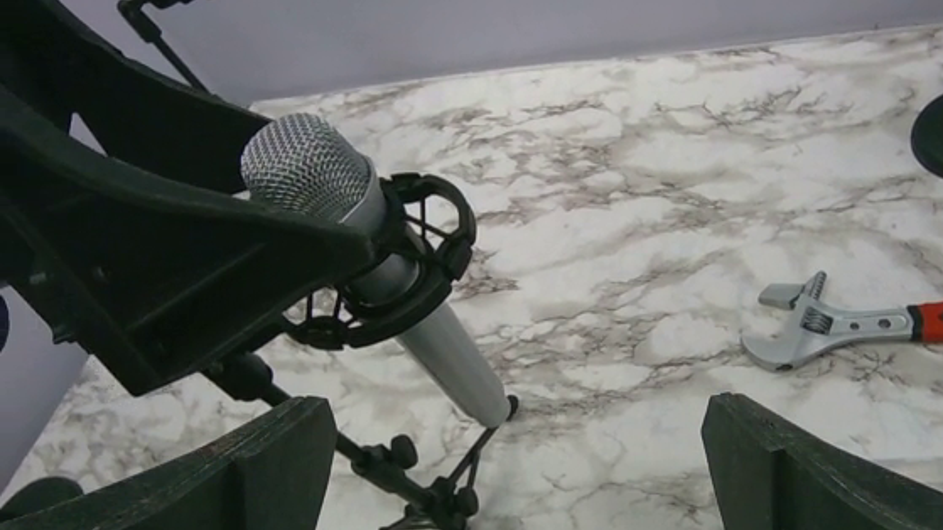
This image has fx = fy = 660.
Q1. Is the straight-line distance from the robot's fingertips to the silver microphone @ column 297, row 164 more than 360 mm?
A1. no

Q2. Which horizontal direction must the wrench @ column 819, row 328 itself travel to be centred in the picture?
A2. left

Q3. The wrench @ column 819, row 328 remains still. In the picture, must the silver microphone @ column 297, row 164 travel down or up to get to it?
A3. down

Q4. Does the silver microphone @ column 297, row 164 have to move farther from or closer to the camera to get to the wrench @ column 819, row 328?
A4. farther

